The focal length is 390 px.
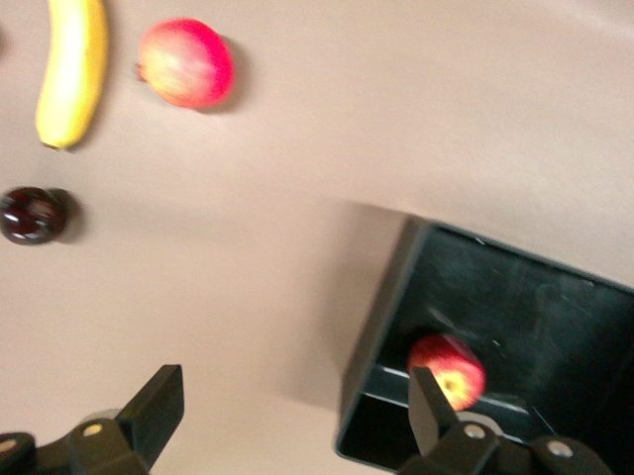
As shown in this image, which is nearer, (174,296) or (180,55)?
(180,55)

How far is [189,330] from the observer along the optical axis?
1.475ft

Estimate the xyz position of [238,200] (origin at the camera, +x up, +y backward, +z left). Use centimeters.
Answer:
(4.4, -41.2, 8.8)

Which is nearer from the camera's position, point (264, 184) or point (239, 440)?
point (264, 184)

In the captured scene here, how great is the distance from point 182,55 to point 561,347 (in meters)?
0.493

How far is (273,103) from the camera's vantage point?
38.8 centimetres

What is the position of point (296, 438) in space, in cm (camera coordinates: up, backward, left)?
(-24.8, -48.0, 3.0)

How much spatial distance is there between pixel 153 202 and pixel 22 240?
0.128 m

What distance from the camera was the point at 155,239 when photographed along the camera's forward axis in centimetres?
42.6

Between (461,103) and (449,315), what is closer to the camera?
(461,103)

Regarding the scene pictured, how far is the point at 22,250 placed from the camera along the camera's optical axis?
0.434m

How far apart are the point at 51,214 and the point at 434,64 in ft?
1.346

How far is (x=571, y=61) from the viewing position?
1.215 feet

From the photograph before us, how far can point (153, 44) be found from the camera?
1.034 ft

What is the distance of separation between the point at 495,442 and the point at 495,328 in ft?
1.214

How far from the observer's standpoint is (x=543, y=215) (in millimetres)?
405

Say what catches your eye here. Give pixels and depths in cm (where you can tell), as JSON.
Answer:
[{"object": "box", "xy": [381, 327]}, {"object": "dark round fruit", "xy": [33, 215], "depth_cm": 37.3}, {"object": "red-pink round fruit", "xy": [185, 62], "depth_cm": 31.8}]

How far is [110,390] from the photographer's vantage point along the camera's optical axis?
0.472 m
